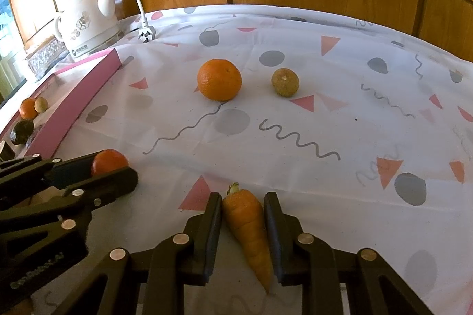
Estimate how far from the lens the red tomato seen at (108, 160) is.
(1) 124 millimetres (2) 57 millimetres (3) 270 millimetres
1

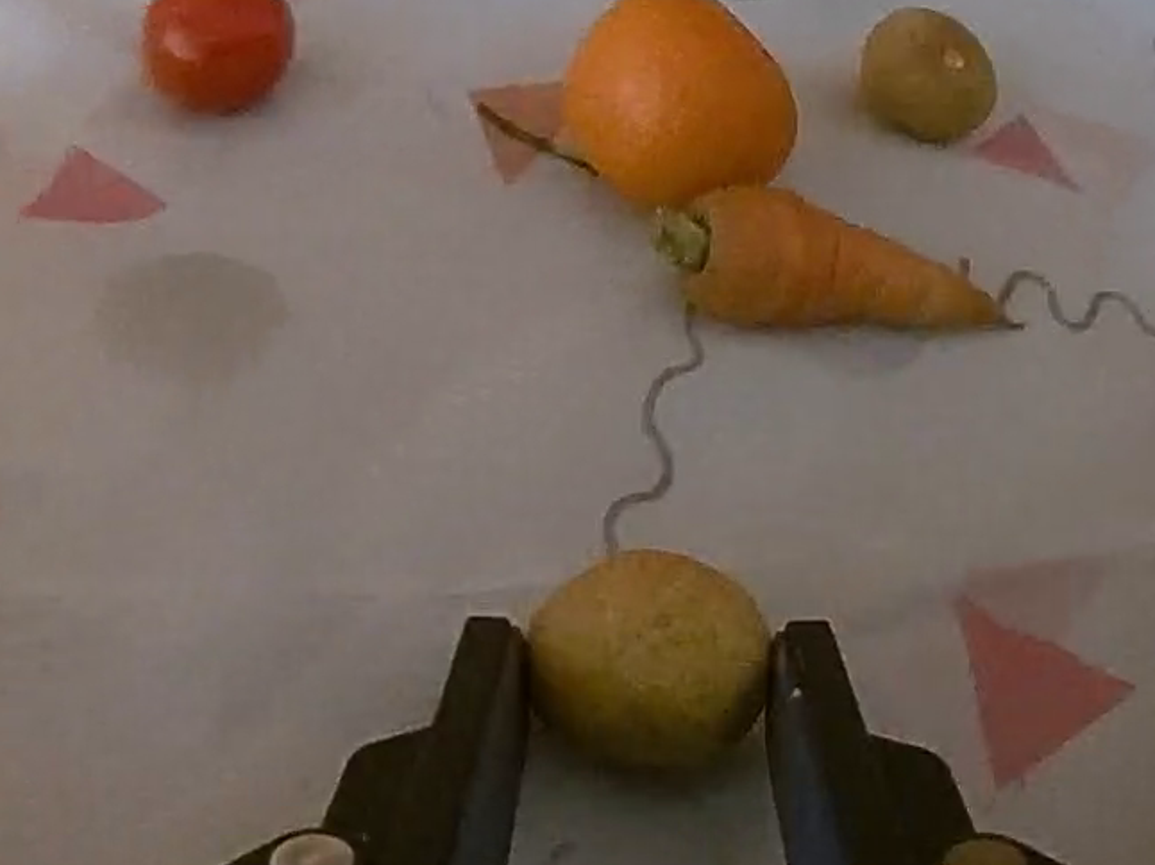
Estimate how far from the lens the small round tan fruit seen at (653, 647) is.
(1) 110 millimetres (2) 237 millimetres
1

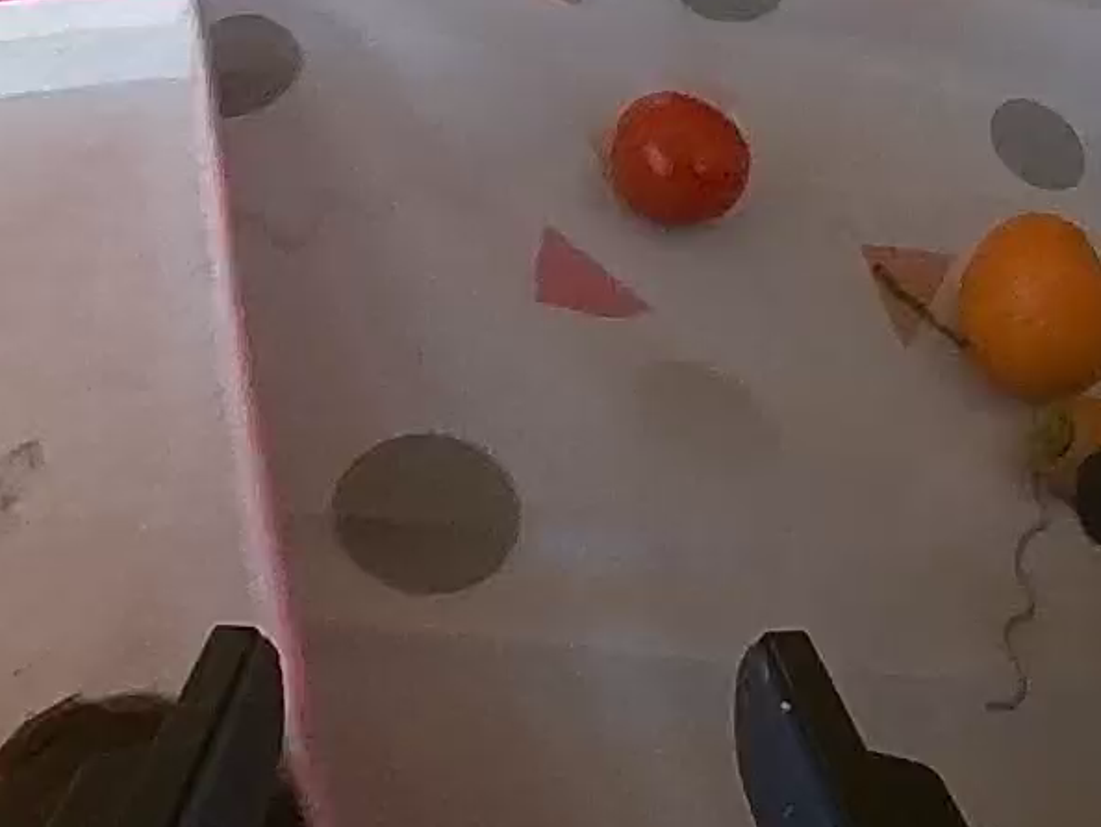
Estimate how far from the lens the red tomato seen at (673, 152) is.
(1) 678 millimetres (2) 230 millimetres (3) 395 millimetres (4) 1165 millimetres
2

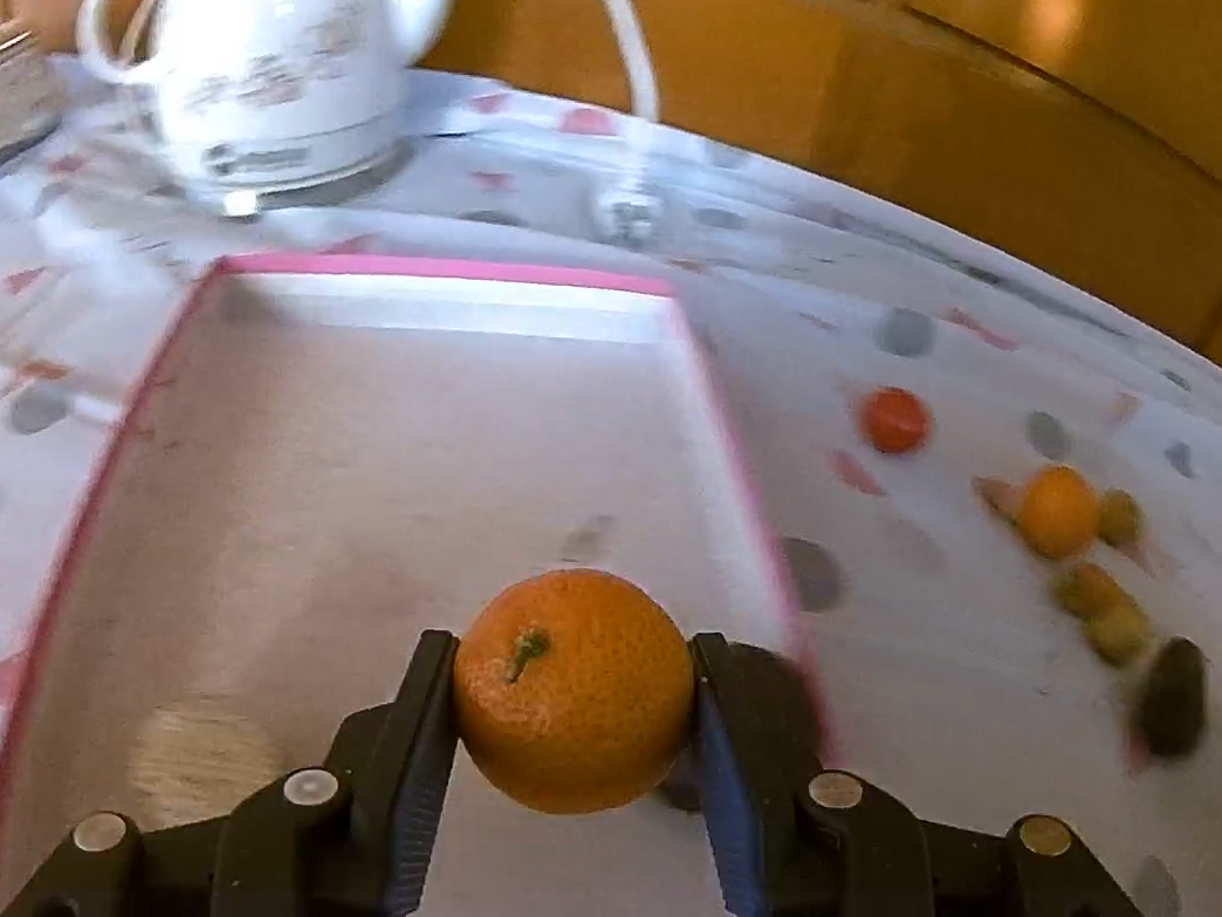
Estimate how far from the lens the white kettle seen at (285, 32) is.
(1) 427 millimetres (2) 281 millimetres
2

